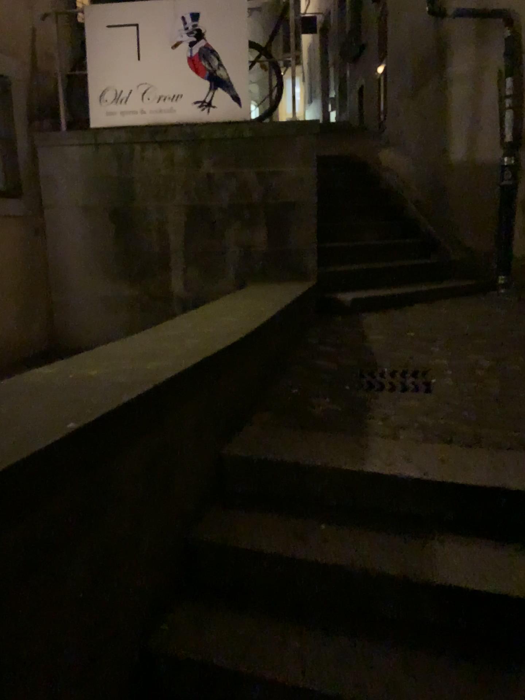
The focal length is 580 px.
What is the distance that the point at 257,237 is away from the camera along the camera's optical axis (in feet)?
15.0

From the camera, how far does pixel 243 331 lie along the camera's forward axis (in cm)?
246

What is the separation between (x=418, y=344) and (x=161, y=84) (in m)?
2.78

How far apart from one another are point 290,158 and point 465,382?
2.41 meters

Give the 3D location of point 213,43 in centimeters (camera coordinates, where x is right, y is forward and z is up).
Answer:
(-36, 441, 226)

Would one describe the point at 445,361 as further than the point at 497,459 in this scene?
Yes

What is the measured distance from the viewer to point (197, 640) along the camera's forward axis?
5.30 feet

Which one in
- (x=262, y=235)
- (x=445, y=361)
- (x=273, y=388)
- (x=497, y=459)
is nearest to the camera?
(x=497, y=459)

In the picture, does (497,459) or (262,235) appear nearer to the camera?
(497,459)

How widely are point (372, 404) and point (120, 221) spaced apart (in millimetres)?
2902

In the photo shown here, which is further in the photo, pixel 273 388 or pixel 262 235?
pixel 262 235

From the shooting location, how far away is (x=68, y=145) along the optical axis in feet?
14.9

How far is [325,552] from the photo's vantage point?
1742mm

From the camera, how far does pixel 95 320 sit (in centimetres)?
480

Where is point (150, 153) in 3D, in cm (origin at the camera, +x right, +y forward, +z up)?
(-86, 451, 147)

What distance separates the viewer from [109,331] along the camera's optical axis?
4.82 m

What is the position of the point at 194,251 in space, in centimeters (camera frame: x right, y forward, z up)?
(-54, 464, 72)

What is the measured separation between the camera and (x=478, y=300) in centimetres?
475

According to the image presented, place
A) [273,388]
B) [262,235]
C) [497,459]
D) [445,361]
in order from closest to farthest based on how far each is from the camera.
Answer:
[497,459] → [273,388] → [445,361] → [262,235]

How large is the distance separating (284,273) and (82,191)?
1.73 m

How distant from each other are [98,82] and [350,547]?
408 centimetres

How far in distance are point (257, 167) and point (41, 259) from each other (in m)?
1.85

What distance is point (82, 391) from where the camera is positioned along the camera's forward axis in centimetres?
157
